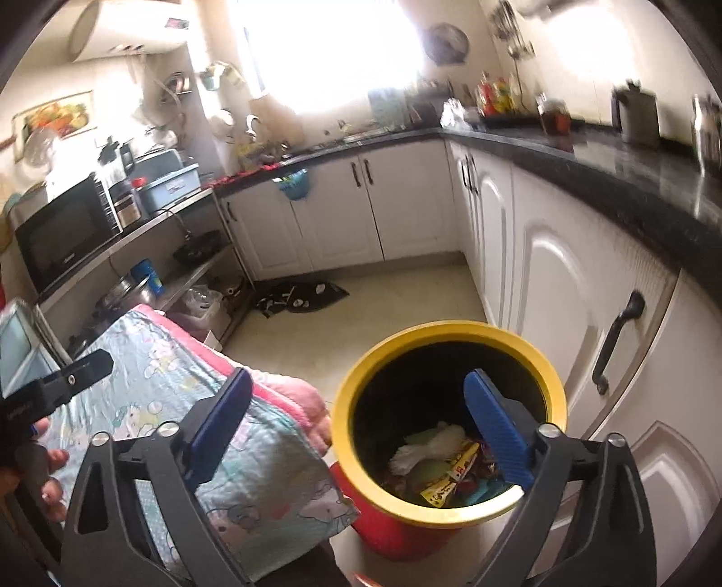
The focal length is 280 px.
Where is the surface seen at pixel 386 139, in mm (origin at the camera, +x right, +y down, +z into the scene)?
(130, -725, 1128)

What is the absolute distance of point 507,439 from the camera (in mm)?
70

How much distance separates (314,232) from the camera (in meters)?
1.468

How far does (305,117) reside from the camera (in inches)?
62.64

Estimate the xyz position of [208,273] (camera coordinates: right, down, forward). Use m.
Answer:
(-0.931, -0.144, 1.532)

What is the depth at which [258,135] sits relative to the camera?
1.479 metres

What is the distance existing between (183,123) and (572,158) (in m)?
2.085

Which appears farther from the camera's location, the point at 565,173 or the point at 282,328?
the point at 282,328

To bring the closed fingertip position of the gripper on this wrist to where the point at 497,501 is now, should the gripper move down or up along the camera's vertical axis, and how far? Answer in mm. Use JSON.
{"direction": "down", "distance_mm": 145}

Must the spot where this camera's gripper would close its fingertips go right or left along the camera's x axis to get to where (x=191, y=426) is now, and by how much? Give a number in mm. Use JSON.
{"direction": "left", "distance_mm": 53}

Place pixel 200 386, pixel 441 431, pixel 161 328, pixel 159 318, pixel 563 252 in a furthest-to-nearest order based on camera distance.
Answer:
pixel 159 318
pixel 161 328
pixel 441 431
pixel 200 386
pixel 563 252

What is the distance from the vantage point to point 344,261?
1.551m

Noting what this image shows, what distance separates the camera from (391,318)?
1.256 meters

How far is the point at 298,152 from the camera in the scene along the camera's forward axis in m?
1.588

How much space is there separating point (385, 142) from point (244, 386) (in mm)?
1292

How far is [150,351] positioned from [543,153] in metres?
0.679

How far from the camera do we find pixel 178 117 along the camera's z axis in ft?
4.076

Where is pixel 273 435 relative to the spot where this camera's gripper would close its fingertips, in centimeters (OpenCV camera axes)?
(-8.5, 10.0, 11.1)

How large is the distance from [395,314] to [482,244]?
1.813 feet

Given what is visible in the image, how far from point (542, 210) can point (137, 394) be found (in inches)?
27.36

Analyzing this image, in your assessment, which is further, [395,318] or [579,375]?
[395,318]

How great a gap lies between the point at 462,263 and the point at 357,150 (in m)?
0.815

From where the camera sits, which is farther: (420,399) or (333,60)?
(333,60)

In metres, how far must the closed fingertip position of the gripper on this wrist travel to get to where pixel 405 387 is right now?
0.293

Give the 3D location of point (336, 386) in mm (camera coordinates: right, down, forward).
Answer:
(-83, 340, 1012)

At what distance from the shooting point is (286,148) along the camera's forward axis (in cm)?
160.5

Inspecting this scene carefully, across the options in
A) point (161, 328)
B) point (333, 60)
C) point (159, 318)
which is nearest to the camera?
point (161, 328)
